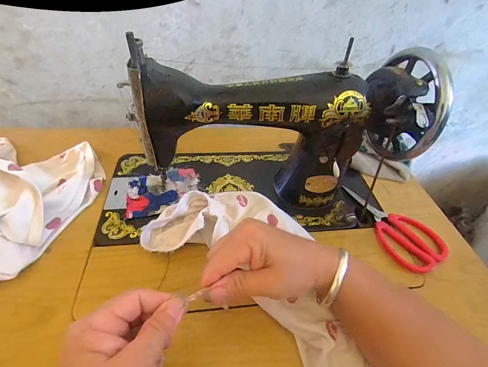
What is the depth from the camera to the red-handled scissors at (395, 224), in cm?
38.3
